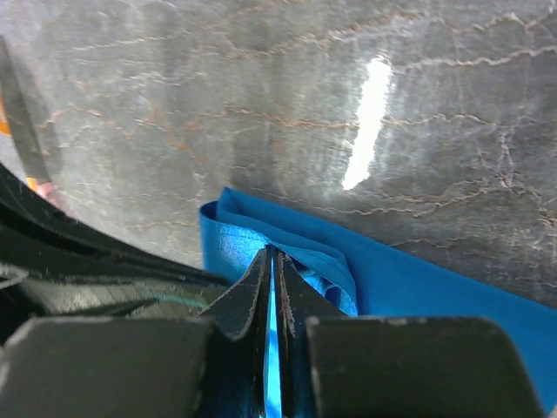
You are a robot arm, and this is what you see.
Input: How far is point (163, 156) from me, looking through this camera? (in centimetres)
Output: About 20 centimetres.
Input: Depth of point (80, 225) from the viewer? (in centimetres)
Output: About 15 centimetres.
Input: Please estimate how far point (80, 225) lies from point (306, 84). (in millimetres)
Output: About 112 millimetres.
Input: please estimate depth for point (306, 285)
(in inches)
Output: About 4 inches.
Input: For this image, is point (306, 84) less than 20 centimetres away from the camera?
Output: Yes.
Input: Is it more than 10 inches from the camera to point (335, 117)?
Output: No.
